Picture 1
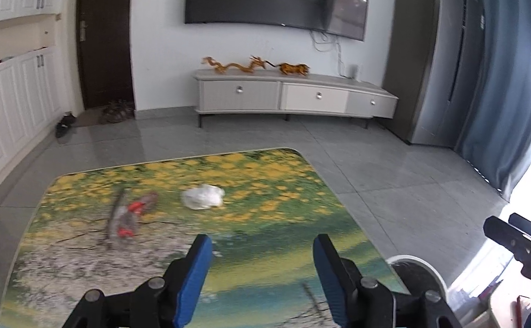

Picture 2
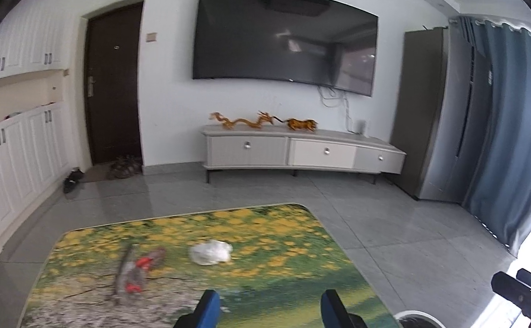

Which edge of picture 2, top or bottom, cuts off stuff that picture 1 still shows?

bottom

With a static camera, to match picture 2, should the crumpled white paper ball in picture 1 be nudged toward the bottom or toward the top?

toward the bottom

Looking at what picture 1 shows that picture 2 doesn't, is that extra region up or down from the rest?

down

